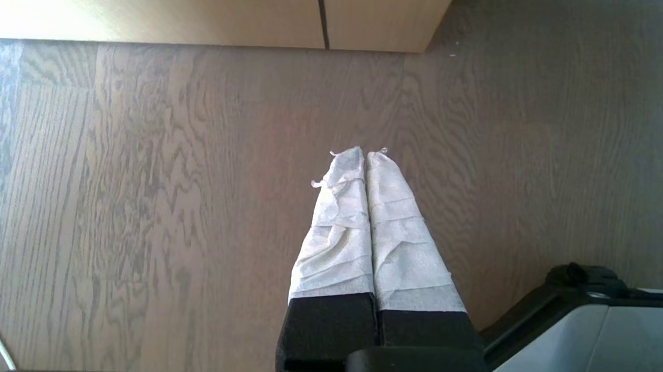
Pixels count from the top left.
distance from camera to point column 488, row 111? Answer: About 625mm.
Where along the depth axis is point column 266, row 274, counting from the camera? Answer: About 622mm.
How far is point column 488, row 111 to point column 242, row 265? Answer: About 465mm.
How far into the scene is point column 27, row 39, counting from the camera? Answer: About 643mm.
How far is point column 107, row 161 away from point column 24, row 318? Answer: About 294mm.
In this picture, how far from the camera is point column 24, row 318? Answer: About 630mm.
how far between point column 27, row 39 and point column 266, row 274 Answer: About 569mm.
